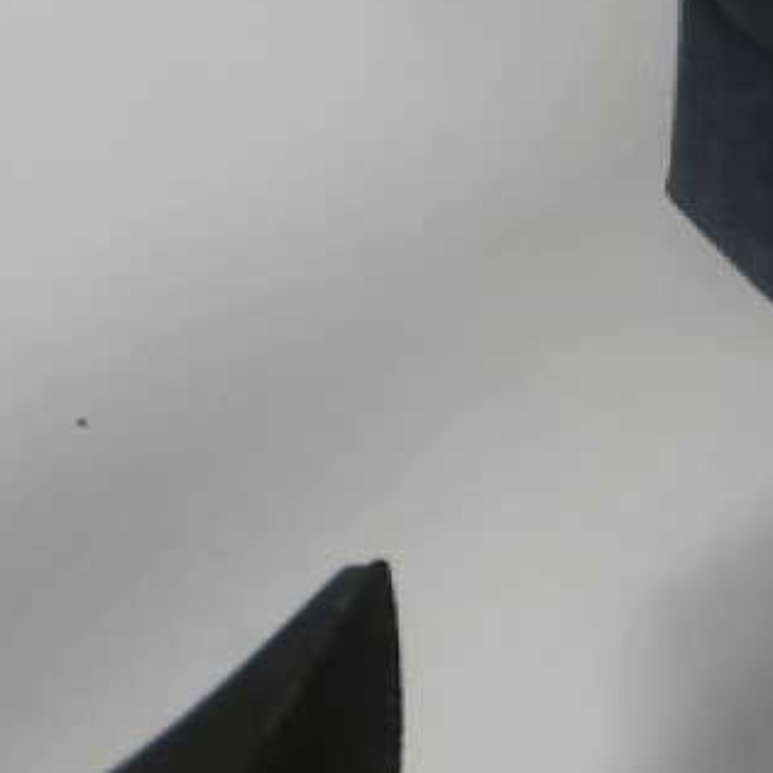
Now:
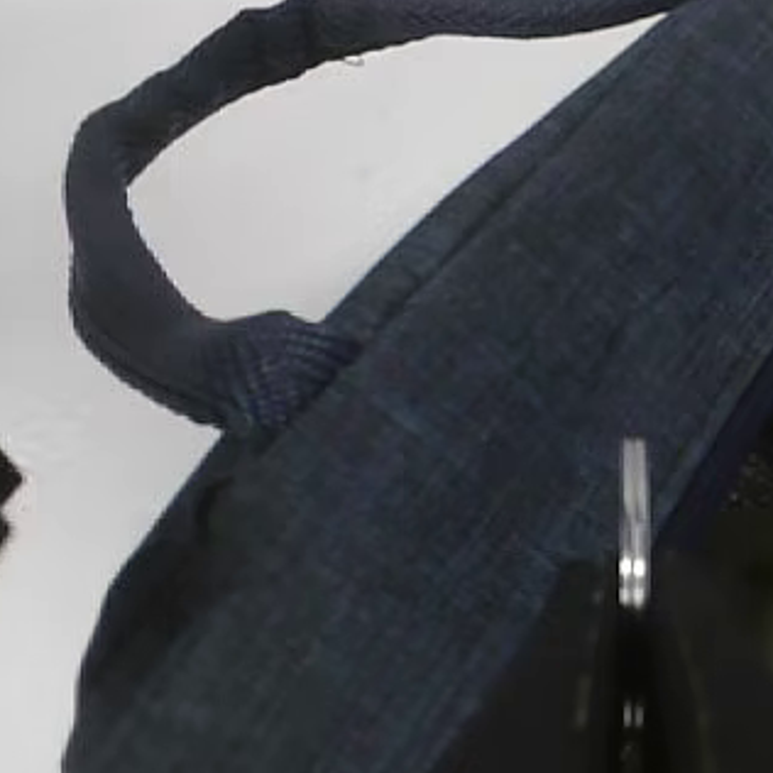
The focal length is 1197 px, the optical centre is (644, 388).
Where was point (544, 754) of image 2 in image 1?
on the gripper
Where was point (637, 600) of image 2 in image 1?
on the gripper
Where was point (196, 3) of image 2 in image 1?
out of view
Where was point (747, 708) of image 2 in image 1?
on the gripper
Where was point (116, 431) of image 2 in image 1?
out of view
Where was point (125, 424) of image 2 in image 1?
out of view
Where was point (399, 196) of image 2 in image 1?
out of view
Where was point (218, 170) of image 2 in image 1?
out of view
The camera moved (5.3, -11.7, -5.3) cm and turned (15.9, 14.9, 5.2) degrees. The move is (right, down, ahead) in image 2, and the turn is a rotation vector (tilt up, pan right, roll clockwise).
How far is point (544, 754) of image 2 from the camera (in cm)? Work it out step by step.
Match in image 1: it moves with the camera, so can't triangulate
Depth by eye ≈ 8.2 cm
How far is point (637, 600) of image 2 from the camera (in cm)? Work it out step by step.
Match in image 1: it moves with the camera, so can't triangulate
Depth by eye ≈ 10.6 cm
